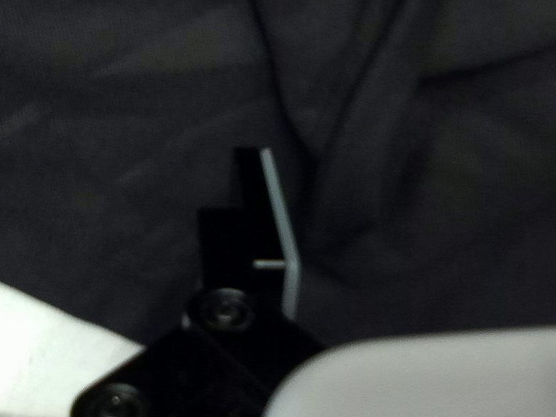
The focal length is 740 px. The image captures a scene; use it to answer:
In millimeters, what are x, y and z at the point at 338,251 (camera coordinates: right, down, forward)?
(17, 13, 232)

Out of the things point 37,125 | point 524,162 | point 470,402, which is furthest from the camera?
point 524,162

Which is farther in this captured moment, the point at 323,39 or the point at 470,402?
the point at 323,39

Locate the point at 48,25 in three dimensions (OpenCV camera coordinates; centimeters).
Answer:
(-5.6, -4.5, 17.5)

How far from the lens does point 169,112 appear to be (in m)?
0.20

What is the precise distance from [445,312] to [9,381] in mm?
144

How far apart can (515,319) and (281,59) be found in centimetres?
13.2

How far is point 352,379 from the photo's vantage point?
0.262 ft

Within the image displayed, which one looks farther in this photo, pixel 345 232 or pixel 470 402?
pixel 345 232

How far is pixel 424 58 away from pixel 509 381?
13.0 centimetres

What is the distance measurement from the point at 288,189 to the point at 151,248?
0.04 meters

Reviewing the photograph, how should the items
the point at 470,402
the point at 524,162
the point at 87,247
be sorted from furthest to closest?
the point at 524,162
the point at 87,247
the point at 470,402

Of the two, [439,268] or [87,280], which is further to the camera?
[439,268]

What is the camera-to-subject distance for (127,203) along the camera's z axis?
0.678 ft

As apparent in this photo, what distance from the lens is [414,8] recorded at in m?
0.19

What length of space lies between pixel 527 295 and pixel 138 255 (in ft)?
0.43

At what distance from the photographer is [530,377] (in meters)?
0.08

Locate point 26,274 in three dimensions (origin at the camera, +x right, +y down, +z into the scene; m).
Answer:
(-0.073, 0.019, 0.209)

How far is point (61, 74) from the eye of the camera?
182 mm

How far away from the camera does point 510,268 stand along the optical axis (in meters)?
0.26

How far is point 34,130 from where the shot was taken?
18.8 centimetres

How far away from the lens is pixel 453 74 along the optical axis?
0.21 metres

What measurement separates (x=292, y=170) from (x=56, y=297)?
0.08m
